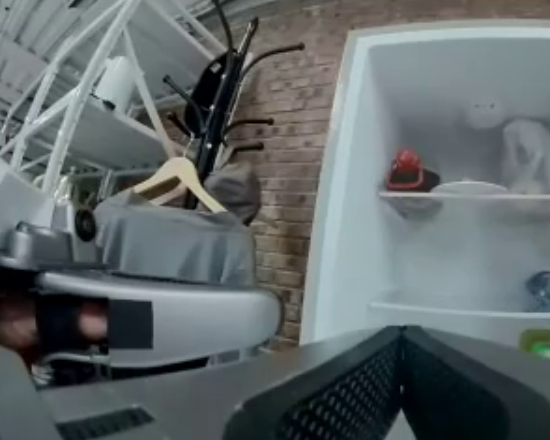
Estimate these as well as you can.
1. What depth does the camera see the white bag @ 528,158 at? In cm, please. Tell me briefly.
39.9 centimeters or so.
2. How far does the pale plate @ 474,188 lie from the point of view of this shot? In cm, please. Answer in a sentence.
The pale plate @ 474,188 sits about 37.6 centimeters away.
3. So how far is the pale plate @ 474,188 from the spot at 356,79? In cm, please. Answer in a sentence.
I'd say 26.5 centimeters.
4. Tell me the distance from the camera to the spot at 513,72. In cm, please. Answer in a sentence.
I'd estimate 31.5 centimeters.
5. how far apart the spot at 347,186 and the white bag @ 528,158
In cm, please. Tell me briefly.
Looks like 40.2 centimeters.
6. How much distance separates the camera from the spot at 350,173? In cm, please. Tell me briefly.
About 39.3 centimeters from the camera.
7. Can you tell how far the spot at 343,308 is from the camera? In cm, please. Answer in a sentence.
I'd say 38.1 centimeters.
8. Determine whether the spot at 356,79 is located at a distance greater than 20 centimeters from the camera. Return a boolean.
true
